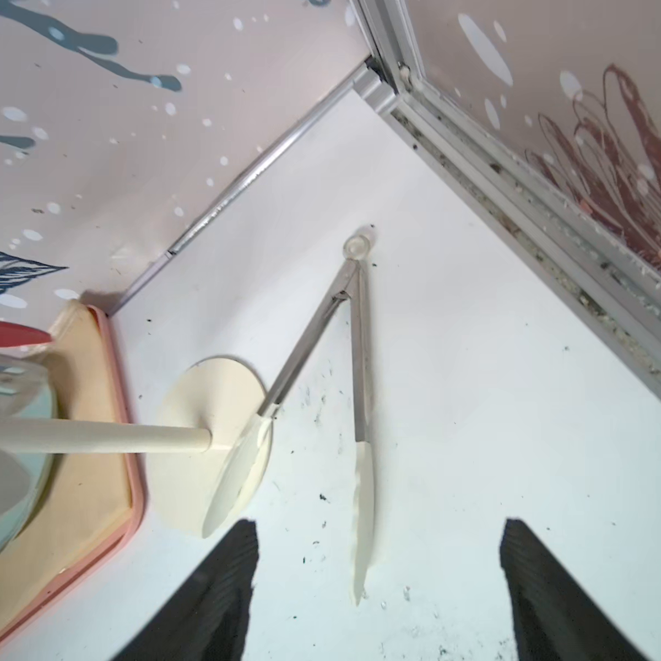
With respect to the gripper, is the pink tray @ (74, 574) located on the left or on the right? left
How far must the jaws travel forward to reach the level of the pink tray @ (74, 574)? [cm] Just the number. 14.4
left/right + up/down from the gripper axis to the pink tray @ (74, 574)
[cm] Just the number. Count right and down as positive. [-27.8, 25.4]
